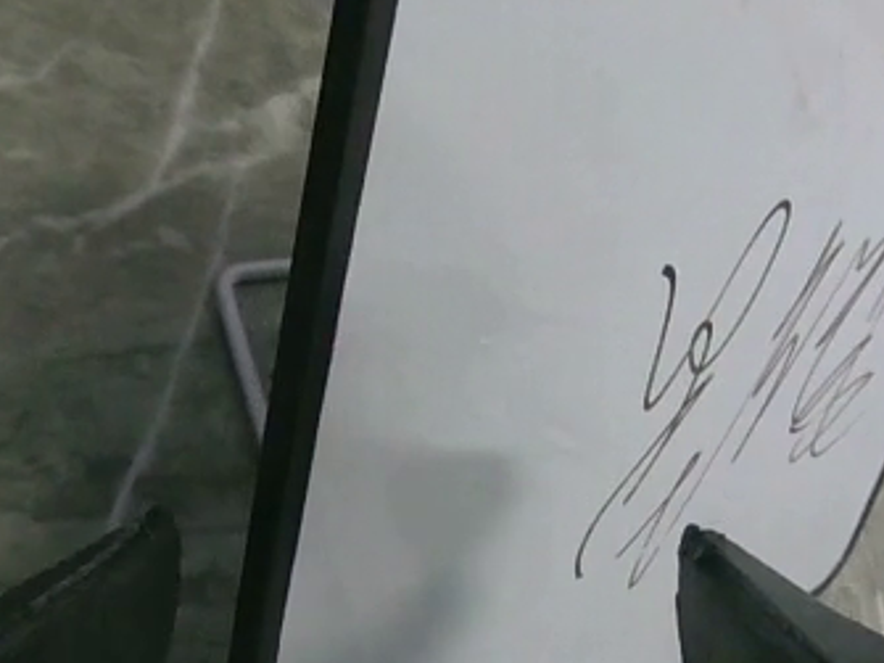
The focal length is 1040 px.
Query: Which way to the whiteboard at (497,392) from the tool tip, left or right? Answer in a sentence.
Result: In the photo, the whiteboard is found to the right of the gripper.
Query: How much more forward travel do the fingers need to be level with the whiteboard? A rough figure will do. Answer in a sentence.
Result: The gripper's remaining advance to be level with the whiteboard is 32 mm.
